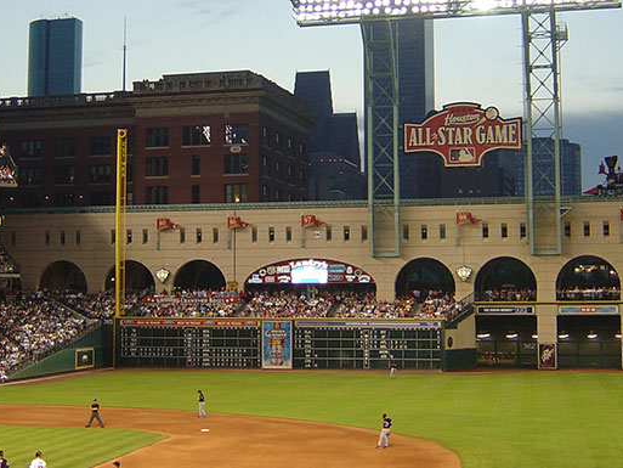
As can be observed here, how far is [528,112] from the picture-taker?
254 ft

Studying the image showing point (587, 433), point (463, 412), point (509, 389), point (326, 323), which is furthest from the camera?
point (326, 323)

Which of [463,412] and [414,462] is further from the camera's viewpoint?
[463,412]

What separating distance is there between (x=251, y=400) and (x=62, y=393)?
39.6 feet

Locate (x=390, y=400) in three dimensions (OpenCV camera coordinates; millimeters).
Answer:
(4450, 9426, 57013)

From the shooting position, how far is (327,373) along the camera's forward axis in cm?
7458

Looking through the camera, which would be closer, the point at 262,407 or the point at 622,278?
the point at 262,407

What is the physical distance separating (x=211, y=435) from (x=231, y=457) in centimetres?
552

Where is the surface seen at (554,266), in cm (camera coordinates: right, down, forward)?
(1894, 257, 7965)

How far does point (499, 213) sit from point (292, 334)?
1928 centimetres

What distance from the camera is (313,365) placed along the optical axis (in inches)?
3081

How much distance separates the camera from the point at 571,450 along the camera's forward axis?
38912 mm

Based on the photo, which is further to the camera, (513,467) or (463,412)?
(463,412)

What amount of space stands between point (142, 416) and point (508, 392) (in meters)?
23.3

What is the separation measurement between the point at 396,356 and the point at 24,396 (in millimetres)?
30004

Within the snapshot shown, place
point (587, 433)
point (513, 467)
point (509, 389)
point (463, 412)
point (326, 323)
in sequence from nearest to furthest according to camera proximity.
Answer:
point (513, 467) < point (587, 433) < point (463, 412) < point (509, 389) < point (326, 323)

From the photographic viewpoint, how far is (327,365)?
7809cm

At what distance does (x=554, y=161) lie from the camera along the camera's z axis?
3085 inches

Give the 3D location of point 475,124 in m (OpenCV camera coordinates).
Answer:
(12.80, -8.57, 79.34)

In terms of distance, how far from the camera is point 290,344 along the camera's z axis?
7839 cm

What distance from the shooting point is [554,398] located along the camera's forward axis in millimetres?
57568

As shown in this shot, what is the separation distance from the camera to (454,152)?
79.8 m

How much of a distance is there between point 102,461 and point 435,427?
54.2ft
